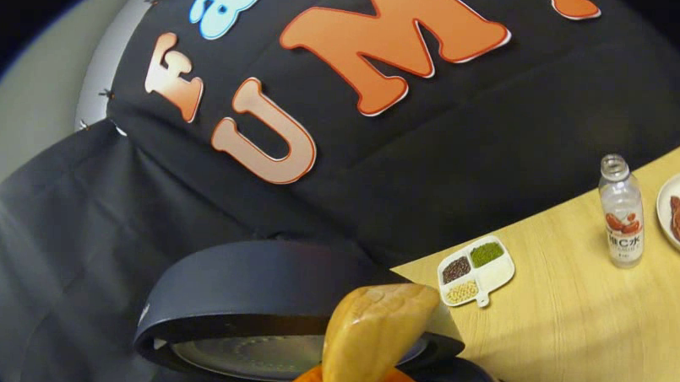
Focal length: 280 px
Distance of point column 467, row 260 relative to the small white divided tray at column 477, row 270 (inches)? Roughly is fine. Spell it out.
Two inches
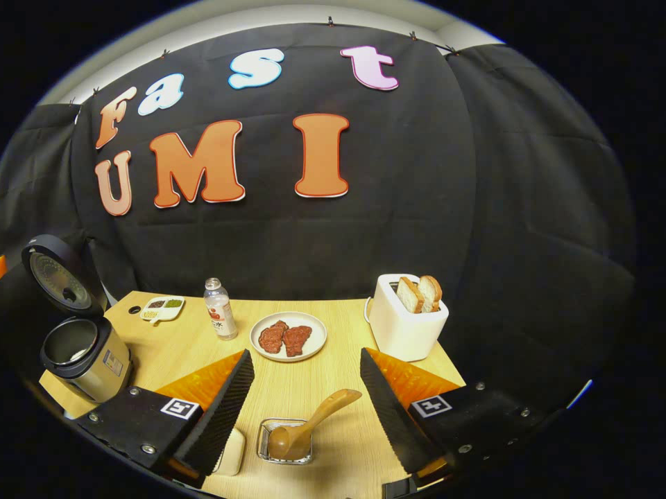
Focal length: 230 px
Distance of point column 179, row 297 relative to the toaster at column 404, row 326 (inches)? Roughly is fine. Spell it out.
Thirty-one inches
